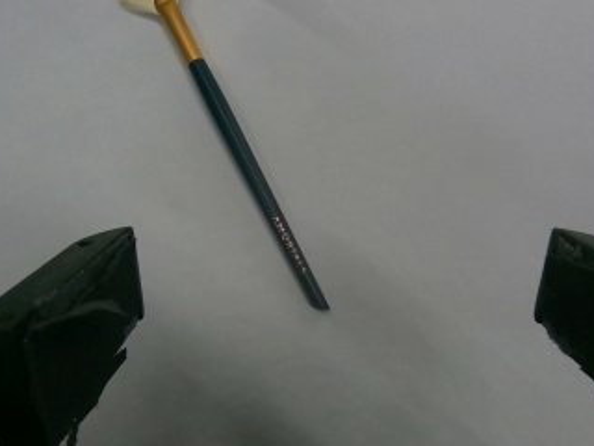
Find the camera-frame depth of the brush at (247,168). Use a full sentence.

The camera is separated from the brush at (247,168) by 155 millimeters.

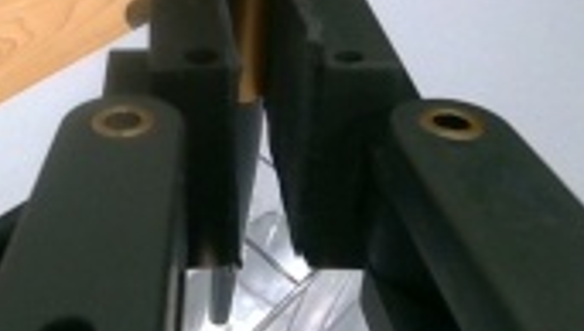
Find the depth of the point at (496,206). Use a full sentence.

The camera is separated from the point at (496,206) by 71 millimeters.

